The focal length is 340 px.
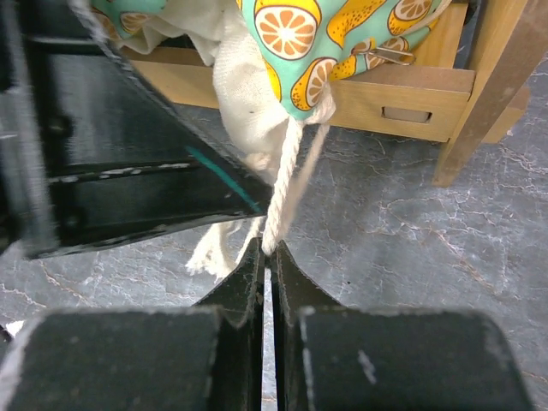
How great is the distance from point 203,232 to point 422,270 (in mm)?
155

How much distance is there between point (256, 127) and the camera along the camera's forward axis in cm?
13.1

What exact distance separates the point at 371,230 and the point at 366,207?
16mm

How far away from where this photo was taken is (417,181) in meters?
0.215

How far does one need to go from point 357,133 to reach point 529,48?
0.502 feet

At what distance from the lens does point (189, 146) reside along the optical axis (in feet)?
0.392

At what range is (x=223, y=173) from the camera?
0.421 feet

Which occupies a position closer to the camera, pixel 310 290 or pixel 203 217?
pixel 310 290

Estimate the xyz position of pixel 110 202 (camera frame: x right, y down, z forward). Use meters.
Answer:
(-0.054, -0.001, 0.112)

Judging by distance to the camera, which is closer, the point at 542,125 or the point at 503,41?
the point at 503,41

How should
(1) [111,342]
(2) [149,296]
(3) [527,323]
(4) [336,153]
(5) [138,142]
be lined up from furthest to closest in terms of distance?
(2) [149,296] > (4) [336,153] > (3) [527,323] > (5) [138,142] > (1) [111,342]

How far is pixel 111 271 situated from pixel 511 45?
289 millimetres

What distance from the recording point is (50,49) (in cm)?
9.3

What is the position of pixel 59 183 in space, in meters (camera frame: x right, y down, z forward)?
(-0.064, -0.007, 0.099)

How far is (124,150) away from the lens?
0.361 ft

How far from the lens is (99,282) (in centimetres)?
27.7

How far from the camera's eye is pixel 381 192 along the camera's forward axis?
0.221 meters

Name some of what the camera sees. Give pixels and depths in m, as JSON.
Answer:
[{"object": "pet bed", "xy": [411, 93], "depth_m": 0.133}]
